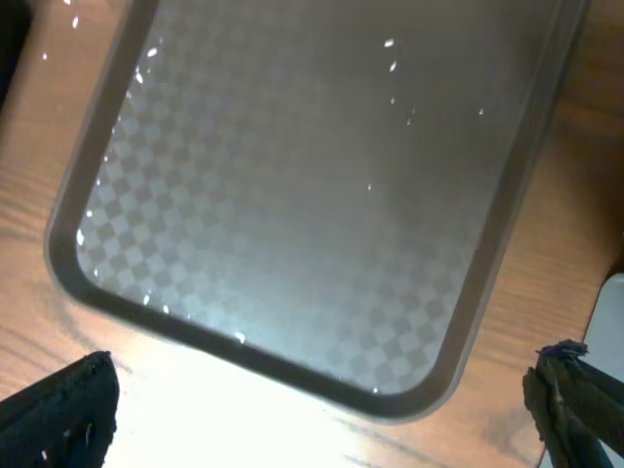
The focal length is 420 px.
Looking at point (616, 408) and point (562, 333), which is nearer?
point (616, 408)

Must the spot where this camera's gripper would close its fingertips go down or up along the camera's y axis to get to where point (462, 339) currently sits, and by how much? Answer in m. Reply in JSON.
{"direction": "down", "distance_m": 0.037}

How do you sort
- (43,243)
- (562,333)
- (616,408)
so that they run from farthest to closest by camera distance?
(43,243)
(562,333)
(616,408)

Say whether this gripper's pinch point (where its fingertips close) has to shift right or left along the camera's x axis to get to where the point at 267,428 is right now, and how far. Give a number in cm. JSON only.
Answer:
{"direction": "left", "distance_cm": 3.2}

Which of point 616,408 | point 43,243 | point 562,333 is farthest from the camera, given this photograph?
point 43,243

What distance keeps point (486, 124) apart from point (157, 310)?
0.266 m

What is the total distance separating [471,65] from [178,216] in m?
0.232

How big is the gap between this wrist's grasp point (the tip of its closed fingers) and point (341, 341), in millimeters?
202

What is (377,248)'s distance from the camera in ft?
0.958

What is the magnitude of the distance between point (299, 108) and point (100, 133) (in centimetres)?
14.8

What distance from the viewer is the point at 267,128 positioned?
30.1 centimetres

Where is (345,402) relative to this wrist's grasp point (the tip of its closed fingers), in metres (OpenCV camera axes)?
(0.022, 0.081, 0.194)

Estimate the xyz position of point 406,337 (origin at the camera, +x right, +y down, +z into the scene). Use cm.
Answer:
(6.5, 7.1, 28.9)

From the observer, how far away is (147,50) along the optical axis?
311 mm

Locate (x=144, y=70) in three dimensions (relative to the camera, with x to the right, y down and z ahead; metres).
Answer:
(-0.123, -0.120, 0.310)

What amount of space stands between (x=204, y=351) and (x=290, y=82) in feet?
0.659

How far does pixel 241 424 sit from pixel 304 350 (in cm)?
6.9

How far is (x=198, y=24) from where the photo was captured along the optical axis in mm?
308

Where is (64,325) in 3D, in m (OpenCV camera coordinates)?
(-0.182, 0.067, 0.310)

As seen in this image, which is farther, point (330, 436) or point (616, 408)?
point (330, 436)

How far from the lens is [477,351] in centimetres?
28.5

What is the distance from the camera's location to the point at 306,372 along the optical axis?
11.55 inches

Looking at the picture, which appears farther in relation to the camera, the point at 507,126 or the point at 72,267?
the point at 72,267

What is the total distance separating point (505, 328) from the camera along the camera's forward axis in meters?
0.284

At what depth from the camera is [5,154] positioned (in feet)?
1.048

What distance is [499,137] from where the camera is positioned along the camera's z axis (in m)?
0.288

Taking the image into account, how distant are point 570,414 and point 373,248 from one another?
0.217 metres
